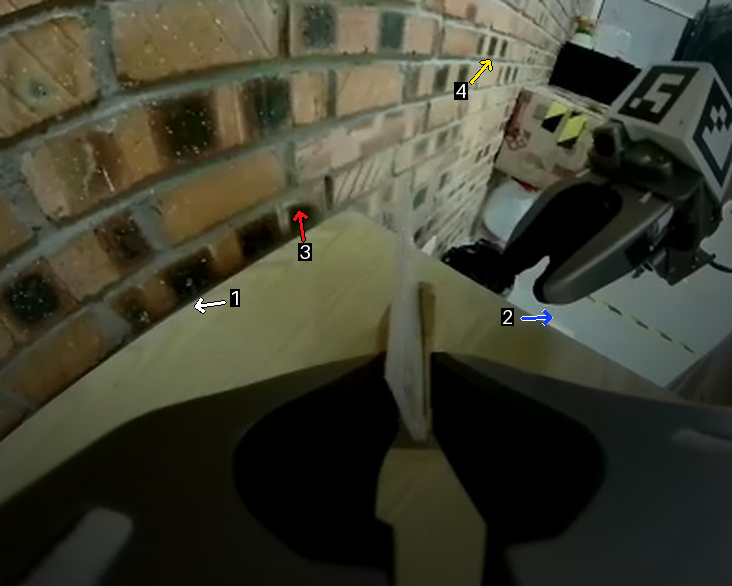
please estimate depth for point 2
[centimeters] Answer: 113.1
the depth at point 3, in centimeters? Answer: 29.5
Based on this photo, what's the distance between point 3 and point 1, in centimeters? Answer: 13.9
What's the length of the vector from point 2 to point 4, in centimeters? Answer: 112.5
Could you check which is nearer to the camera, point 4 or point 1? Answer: point 1
